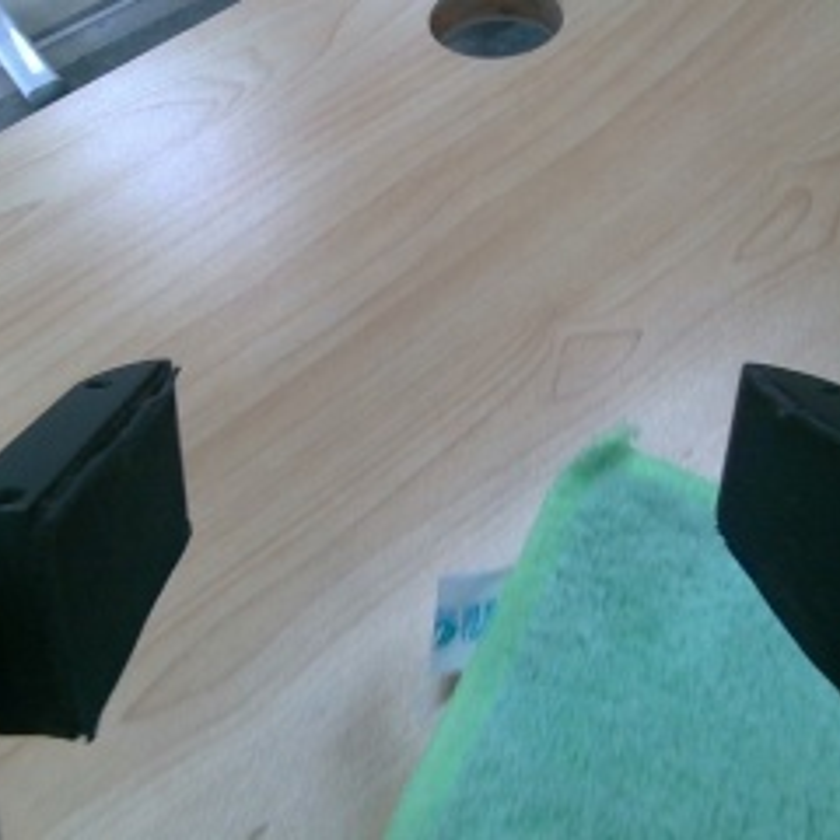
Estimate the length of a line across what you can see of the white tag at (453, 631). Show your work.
Physical span ≈ 2.4 cm
Endpoints: (439, 673), (476, 571)
Span in pixels = √((476 − 439)² + (673 − 571)²) = 109 px
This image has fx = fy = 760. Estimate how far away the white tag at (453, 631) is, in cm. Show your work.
Distance from the camera = focal length × physical span / span in pixels = 760 × 2.4 / 109 = 16.7 cm
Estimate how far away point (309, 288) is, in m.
0.222
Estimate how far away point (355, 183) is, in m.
0.242
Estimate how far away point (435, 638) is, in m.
0.167
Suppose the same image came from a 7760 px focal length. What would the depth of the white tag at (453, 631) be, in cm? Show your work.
Distance from the camera = focal length × physical span / span in pixels = 7760 × 2.4 / 109 = 170.9 cm
